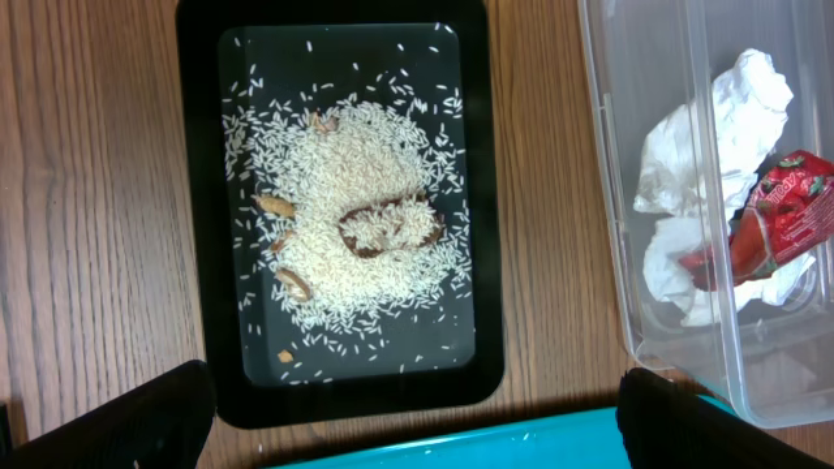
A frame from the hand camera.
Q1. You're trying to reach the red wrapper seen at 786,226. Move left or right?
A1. right

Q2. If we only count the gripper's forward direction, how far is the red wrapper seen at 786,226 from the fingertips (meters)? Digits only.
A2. 0.204

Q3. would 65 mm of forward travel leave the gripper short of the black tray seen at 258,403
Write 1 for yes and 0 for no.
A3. 1

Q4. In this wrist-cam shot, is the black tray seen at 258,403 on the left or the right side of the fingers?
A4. left

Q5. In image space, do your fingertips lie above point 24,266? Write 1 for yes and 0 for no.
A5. 0

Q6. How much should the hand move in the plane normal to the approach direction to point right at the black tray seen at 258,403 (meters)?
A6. left by 0.112, down by 0.162

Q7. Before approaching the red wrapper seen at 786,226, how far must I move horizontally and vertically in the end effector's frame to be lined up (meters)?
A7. right by 0.265, down by 0.054

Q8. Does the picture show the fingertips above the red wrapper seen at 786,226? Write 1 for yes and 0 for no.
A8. 0

